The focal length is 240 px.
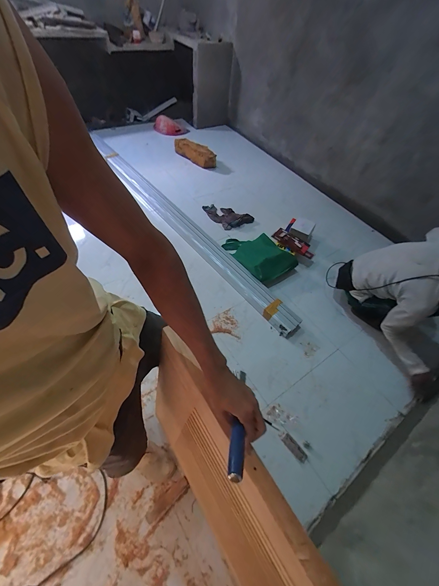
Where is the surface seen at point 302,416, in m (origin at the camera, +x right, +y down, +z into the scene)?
(0.417, 0.614, 1.189)

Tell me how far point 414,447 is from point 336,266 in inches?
41.07

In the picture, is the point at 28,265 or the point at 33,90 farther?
the point at 28,265

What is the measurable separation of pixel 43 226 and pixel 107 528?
1.223m

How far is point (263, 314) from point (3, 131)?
142.5 centimetres

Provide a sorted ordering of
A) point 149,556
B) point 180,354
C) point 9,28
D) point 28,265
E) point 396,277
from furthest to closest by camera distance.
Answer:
1. point 396,277
2. point 149,556
3. point 180,354
4. point 28,265
5. point 9,28

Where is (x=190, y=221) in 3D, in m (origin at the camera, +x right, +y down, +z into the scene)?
(-0.237, -0.589, 1.946)

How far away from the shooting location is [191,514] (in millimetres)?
948

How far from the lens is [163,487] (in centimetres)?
100.6

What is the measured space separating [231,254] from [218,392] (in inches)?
57.84

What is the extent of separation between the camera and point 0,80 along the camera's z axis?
15.5cm

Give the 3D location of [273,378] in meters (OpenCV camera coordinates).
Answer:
(0.299, 0.476, 1.323)

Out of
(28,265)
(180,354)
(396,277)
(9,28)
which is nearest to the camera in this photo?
(9,28)

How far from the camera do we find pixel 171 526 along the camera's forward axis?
3.063ft

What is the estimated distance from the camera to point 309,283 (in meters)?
1.694

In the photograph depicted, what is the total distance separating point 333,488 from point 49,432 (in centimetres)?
122.9

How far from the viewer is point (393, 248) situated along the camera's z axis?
129.9 cm

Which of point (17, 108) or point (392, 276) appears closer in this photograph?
point (17, 108)

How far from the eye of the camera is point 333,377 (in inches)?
51.64

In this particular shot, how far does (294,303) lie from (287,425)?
75.5 centimetres

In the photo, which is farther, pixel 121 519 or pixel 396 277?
pixel 396 277

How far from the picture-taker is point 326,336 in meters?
1.473

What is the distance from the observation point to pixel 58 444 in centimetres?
34.8
